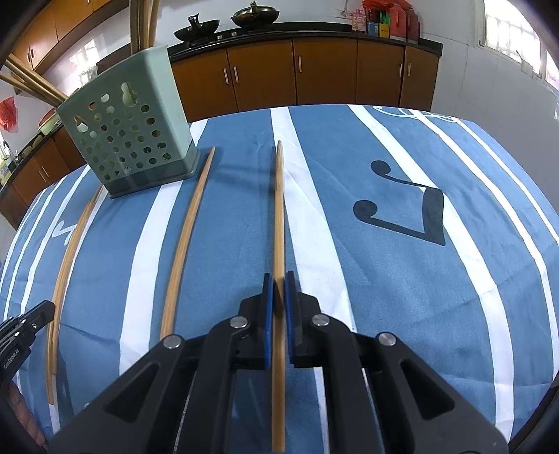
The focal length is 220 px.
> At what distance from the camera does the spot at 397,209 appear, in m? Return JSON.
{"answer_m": 0.16}
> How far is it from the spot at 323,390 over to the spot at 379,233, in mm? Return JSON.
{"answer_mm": 113}
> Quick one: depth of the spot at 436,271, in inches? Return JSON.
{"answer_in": 5}
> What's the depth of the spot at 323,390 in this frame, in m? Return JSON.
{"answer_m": 0.09}
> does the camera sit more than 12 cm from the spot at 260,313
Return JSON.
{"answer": false}
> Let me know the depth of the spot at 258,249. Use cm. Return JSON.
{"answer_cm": 15}
